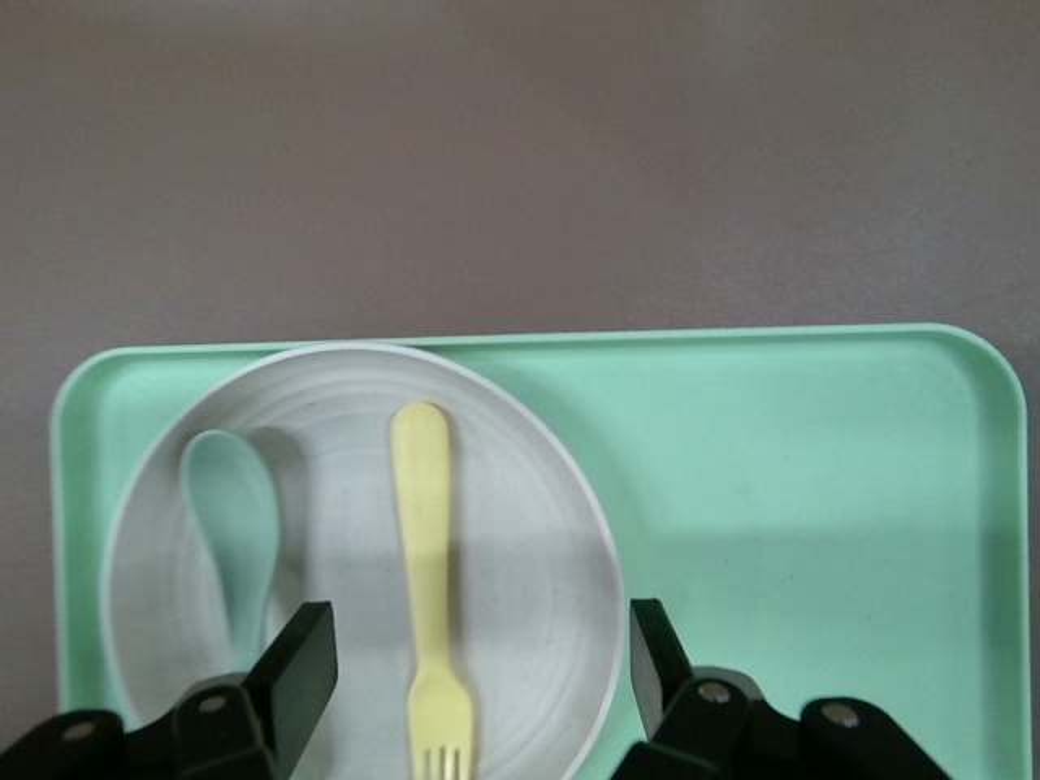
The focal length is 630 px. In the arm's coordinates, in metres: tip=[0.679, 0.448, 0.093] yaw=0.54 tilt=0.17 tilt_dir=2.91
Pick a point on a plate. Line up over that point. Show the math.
Plate: pixel (538, 535)
Where the gripper would land: (520, 543)
Gap right in the image ~ 0.008 m
Gap up in the image ~ 0.003 m
Image right, in the arm's axes = (cos(yaw), sin(yaw)) = (cos(0.54), sin(0.54)) = (0.858, 0.514)
Image up, in the arm's axes = (-sin(yaw), cos(yaw)) = (-0.514, 0.858)
Move = gap right * image right + gap up * image up = 0.008 * (0.858, 0.514) + 0.003 * (-0.514, 0.858) = (0.005, 0.007) m
Goal = tip + move = (0.679, 0.448) + (0.005, 0.007) = (0.684, 0.455) m
Distance to move = sqrt(0.005**2 + 0.007**2) = 0.009 m
Lined up before moving (within 0.02 m)? 0.009 < 0.02, so yes
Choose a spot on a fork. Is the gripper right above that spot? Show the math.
Fork: pixel (424, 553)
Where the gripper would land: (520, 543)
Gap right in the image ~ -0.037 m
Gap up in the image ~ -0.003 m
Image right, in the arm's axes = (cos(yaw), sin(yaw)) = (cos(0.54), sin(0.54)) = (0.858, 0.514)
Image up, in the arm's axes = (-sin(yaw), cos(yaw)) = (-0.514, 0.858)
Move = gap right * image right + gap up * image up = -0.037 * (0.858, 0.514) + (-0.003) * (-0.514, 0.858) = (-0.030, -0.022) m
Goal = tip + move = (0.679, 0.448) + (-0.030, -0.022) = (0.649, 0.426) m
Distance to move = sqrt((-0.030)**2 + (-0.022)**2) = 0.037 m
Lined up (within 0.02 m)? 0.037 >= 0.02, so no
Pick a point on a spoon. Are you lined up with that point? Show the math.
Spoon: pixel (229, 528)
Where the gripper would land: (520, 543)
Gap right in the image ~ -0.112 m
Gap up in the image ~ 0.008 m
Image right, in the arm's axes = (cos(yaw), sin(yaw)) = (cos(0.54), sin(0.54)) = (0.858, 0.514)
Image up, in the arm's axes = (-sin(yaw), cos(yaw)) = (-0.514, 0.858)
Move = gap right * image right + gap up * image up = -0.112 * (0.858, 0.514) + 0.008 * (-0.514, 0.858) = (-0.100, -0.051) m
Goal = tip + move = (0.679, 0.448) + (-0.100, -0.051) = (0.579, 0.397) m
Distance to move = sqrt((-0.100)**2 + (-0.051)**2) = 0.112 m
Lined up (within 0.02 m)? 0.112 >= 0.02, so no
